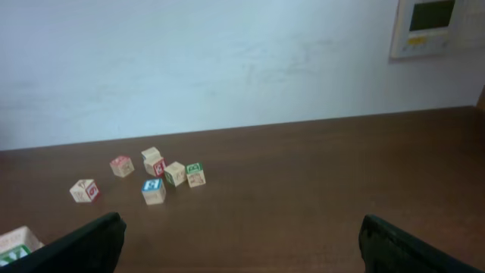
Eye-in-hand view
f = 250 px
Question: Checking: how far is the blue-and-white cube from my camera right now? In centimeters, please.
Answer: 41.1 centimetres

Question: Is the blue-and-white cube left or right of the gripper, and by how much? In centimeters, please.
Answer: left: 14.6 centimetres

